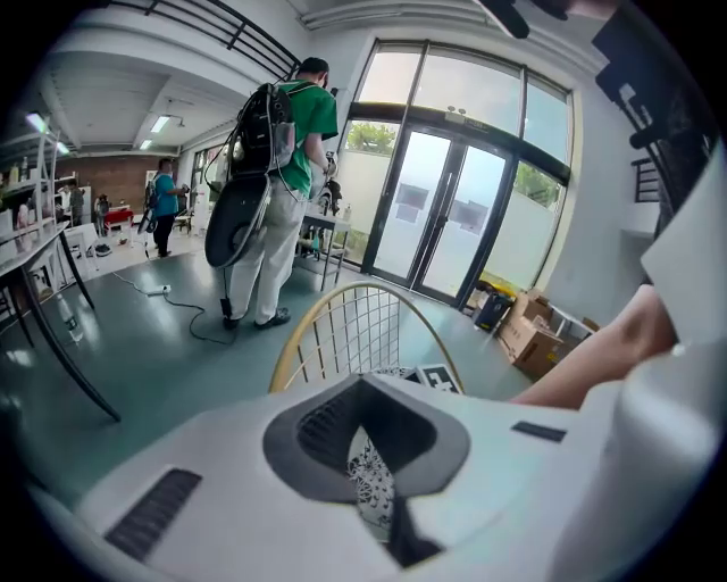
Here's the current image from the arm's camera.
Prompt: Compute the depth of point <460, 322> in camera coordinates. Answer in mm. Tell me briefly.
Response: Point <460, 322> is at a depth of 2086 mm.

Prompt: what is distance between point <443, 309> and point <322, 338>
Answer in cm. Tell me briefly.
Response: A straight line from point <443, 309> to point <322, 338> would be 181.3 cm long.

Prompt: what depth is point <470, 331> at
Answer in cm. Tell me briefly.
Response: Along the camera's viewing axis, point <470, 331> is 191.9 cm out.

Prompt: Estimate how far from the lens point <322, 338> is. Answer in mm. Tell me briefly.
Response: Point <322, 338> sits 1215 mm from the camera.

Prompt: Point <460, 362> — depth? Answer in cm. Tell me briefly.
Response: Along the camera's viewing axis, point <460, 362> is 136.1 cm out.

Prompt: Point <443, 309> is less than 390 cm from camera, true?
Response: yes

